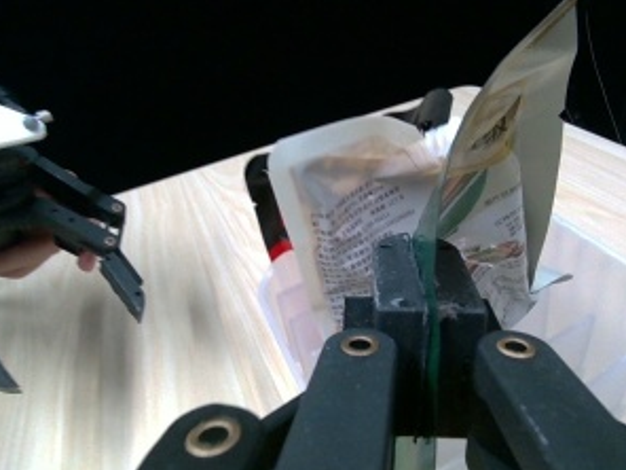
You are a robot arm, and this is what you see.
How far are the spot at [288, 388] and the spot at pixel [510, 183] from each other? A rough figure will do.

about 195 millimeters

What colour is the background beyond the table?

Black

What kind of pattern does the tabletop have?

It has a light wood-grain pattern with streaks running along it.

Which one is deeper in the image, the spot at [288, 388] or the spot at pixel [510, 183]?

the spot at [288, 388]

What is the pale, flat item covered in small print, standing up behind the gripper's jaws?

It looks like a plastic packaging pouch.

